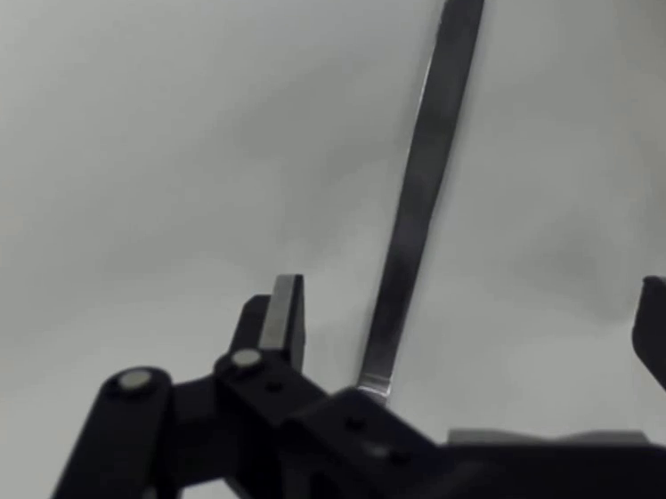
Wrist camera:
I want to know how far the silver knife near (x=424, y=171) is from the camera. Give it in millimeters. Depth: 167 mm.
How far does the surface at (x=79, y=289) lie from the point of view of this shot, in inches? About 7 in from the camera.
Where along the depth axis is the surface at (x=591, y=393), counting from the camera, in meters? Depth: 0.17 m.
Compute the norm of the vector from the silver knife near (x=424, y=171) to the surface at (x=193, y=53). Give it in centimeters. They're about 7 cm apart.
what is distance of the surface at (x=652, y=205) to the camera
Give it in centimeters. The depth is 16 cm.
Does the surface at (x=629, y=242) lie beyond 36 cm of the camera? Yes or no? no
